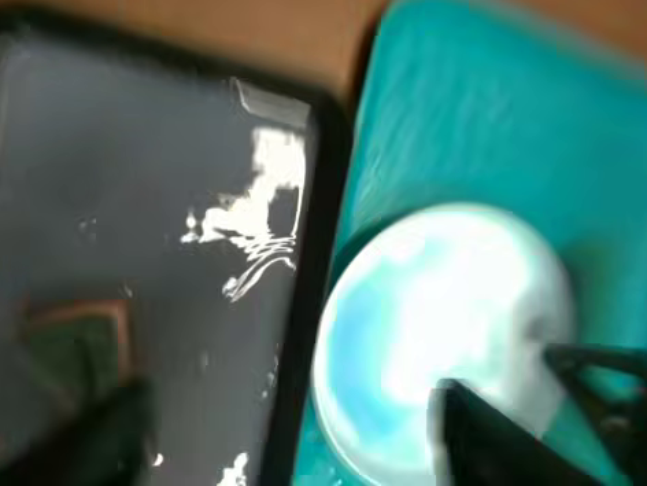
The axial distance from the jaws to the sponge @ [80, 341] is 100 millimetres.
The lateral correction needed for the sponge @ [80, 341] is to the left.
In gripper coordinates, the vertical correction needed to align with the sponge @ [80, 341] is 66 millimetres down.
